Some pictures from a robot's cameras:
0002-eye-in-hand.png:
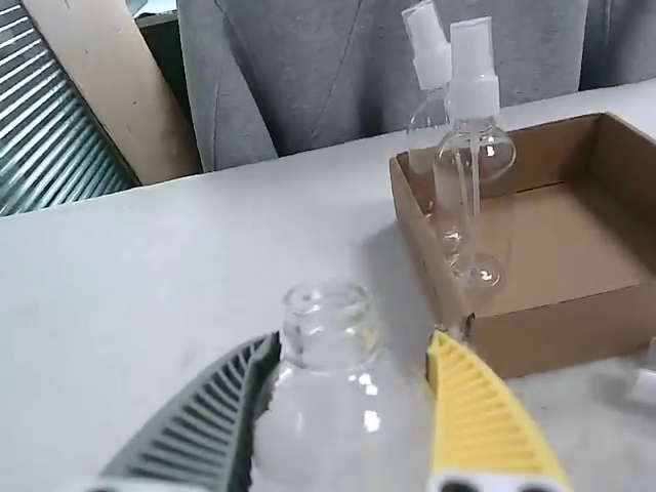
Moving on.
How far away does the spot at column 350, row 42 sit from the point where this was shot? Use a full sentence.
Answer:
The spot at column 350, row 42 sits 508 millimeters from the camera.
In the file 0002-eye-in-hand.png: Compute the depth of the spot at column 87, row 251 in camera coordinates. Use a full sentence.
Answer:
The camera sees the spot at column 87, row 251 at a depth of 466 millimeters.
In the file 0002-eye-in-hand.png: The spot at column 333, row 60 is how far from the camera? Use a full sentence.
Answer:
The camera's distance to the spot at column 333, row 60 comes out to 522 millimeters.
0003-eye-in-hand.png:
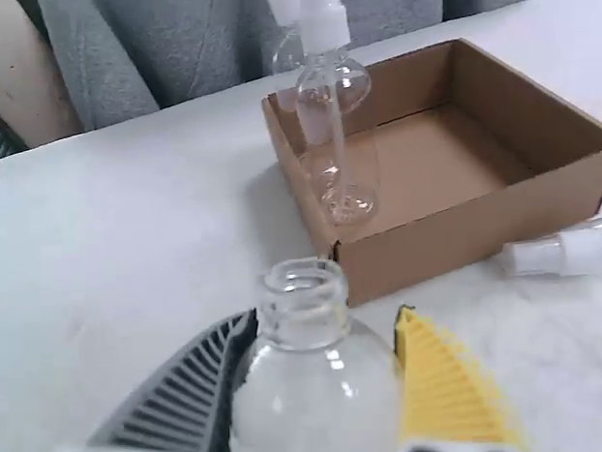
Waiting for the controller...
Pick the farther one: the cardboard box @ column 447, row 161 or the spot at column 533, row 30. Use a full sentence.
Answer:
Of the pair the cardboard box @ column 447, row 161 and the spot at column 533, row 30, the one farther out is the spot at column 533, row 30.
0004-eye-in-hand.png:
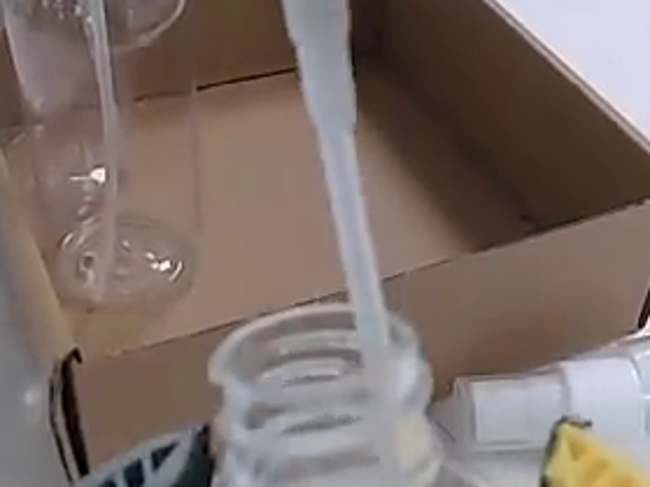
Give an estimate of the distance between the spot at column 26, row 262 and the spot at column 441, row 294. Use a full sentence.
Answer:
The 3D distance between the spot at column 26, row 262 and the spot at column 441, row 294 comes to 94 millimeters.
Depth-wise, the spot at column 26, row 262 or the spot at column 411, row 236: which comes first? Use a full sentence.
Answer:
For the spot at column 26, row 262 versus the spot at column 411, row 236, closer to the camera is the spot at column 26, row 262.
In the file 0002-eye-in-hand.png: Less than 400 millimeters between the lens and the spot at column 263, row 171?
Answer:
no
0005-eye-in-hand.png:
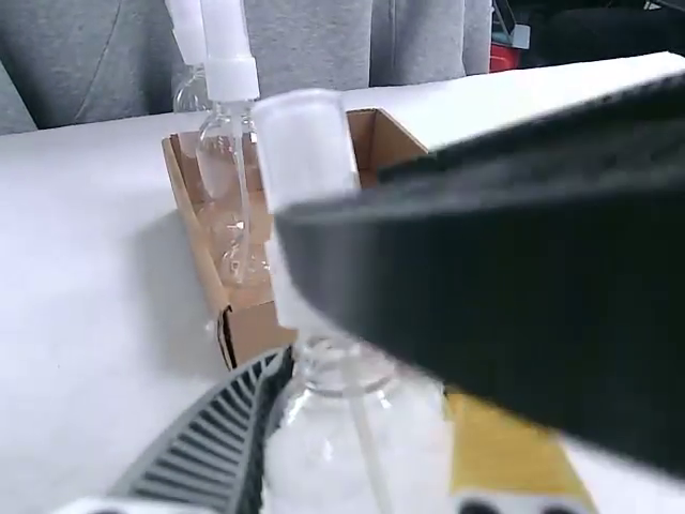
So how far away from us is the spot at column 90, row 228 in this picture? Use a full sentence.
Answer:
Along the camera's viewing axis, the spot at column 90, row 228 is 321 millimeters out.
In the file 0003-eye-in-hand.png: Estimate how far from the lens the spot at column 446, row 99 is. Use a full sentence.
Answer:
From the lens, the spot at column 446, row 99 is about 398 millimeters away.
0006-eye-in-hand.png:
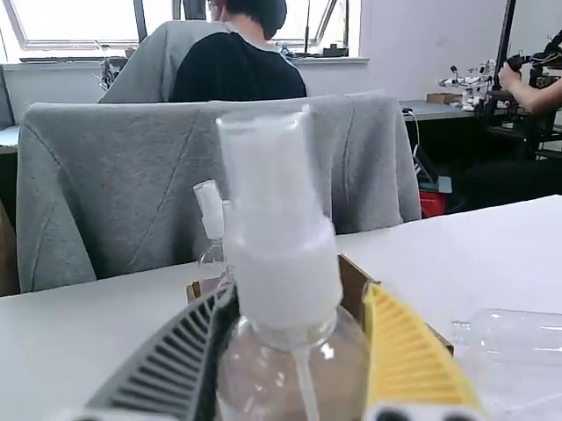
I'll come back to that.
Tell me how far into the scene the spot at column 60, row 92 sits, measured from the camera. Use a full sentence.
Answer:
The spot at column 60, row 92 has a depth from the camera of 2247 millimeters.
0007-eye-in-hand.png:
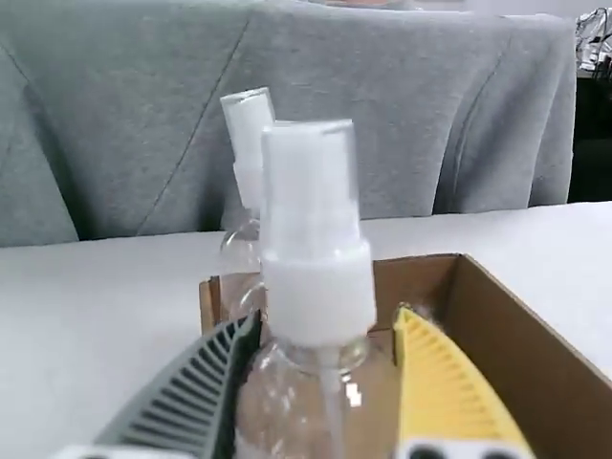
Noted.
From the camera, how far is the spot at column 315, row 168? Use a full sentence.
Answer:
From the viewpoint of this photo, the spot at column 315, row 168 is 85 millimeters away.
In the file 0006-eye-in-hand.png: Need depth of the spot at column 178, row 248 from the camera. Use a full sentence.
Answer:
The range from the camera to the spot at column 178, row 248 is 507 millimeters.
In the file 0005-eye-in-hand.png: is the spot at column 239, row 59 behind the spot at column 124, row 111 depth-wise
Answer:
no
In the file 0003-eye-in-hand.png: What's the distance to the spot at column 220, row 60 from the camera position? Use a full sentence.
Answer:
Seen from the camera, the spot at column 220, row 60 lies at a depth of 539 millimeters.
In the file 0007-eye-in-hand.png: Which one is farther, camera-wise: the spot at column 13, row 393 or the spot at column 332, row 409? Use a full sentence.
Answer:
Of the two, the spot at column 13, row 393 and the spot at column 332, row 409, the farther is the spot at column 13, row 393.
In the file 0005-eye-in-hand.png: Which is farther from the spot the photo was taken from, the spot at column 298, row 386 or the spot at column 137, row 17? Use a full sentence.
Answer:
Of the spot at column 298, row 386 and the spot at column 137, row 17, the one with the larger depth is the spot at column 137, row 17.
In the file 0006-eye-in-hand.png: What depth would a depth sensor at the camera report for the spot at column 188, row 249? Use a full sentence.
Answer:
In camera coordinates, the spot at column 188, row 249 has a depth of 507 millimeters.
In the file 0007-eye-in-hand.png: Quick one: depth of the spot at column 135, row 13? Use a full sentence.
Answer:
In camera coordinates, the spot at column 135, row 13 has a depth of 289 millimeters.
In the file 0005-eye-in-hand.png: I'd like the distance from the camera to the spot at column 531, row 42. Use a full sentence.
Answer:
The depth of the spot at column 531, row 42 is 1735 millimeters.
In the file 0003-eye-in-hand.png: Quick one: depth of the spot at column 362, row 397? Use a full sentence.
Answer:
The distance from the camera to the spot at column 362, row 397 is 102 millimeters.
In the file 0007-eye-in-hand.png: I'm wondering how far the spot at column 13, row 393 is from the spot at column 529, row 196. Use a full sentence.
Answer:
The actual distance between the spot at column 529, row 196 and the spot at column 13, row 393 is close to 448 millimeters.
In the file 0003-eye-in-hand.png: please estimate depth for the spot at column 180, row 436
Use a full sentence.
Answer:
From the lens, the spot at column 180, row 436 is about 80 millimeters away.
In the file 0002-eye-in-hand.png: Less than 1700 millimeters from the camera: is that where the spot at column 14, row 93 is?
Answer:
yes
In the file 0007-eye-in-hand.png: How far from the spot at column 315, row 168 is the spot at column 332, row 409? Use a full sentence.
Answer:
The spot at column 332, row 409 and the spot at column 315, row 168 sit about 52 millimeters from each other.
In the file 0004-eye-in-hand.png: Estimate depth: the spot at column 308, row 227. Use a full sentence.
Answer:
The spot at column 308, row 227 has a depth from the camera of 314 millimeters.
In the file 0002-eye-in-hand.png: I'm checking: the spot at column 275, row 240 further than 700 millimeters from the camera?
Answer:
no
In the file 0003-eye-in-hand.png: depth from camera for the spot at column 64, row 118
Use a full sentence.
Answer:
Along the camera's viewing axis, the spot at column 64, row 118 is 1360 millimeters out.
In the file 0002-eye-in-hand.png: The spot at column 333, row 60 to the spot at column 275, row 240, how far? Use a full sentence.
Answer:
A string stretched from the spot at column 333, row 60 to the spot at column 275, row 240 would measure 235 millimeters.
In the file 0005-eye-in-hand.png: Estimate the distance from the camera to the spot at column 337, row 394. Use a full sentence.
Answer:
The range from the camera to the spot at column 337, row 394 is 98 millimeters.
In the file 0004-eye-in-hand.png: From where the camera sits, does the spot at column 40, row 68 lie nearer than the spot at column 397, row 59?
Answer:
yes
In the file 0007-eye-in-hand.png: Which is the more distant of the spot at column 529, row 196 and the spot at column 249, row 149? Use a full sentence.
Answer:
Between the spot at column 529, row 196 and the spot at column 249, row 149, the more distant from the lens is the spot at column 529, row 196.
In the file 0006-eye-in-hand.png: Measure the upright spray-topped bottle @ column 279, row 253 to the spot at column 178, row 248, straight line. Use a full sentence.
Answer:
The distance of the upright spray-topped bottle @ column 279, row 253 from the spot at column 178, row 248 is about 438 millimeters.
